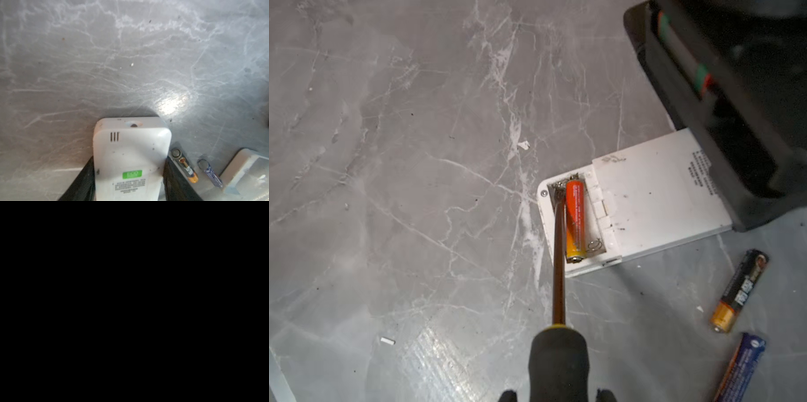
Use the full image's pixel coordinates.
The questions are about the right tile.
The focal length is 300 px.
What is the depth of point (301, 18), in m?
0.255
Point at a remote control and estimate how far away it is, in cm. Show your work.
Pixel: (651, 199)
Edges: (614, 152), (645, 254)
Size in the image = √((645 − 614)² + (254 − 152)²) = 107 px
Real size ≈ 5.4 cm
Depth = focal length × real size ÷ size in the image = 300 × 5.4 ÷ 107 = 15.1 cm
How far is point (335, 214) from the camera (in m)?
0.203
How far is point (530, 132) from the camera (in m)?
0.196
